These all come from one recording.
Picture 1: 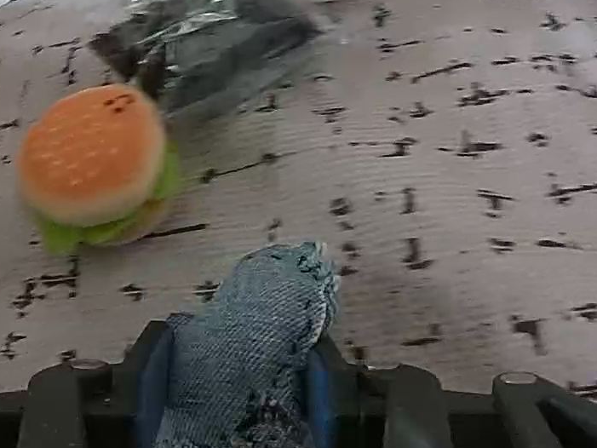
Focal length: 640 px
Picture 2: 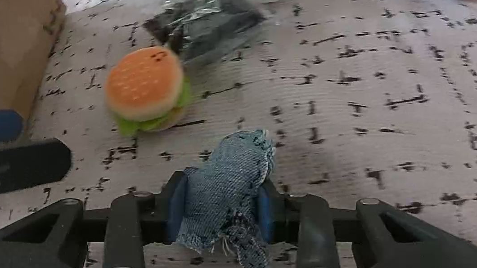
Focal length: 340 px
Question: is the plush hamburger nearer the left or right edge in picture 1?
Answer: Left.

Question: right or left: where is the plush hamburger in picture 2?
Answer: Left.

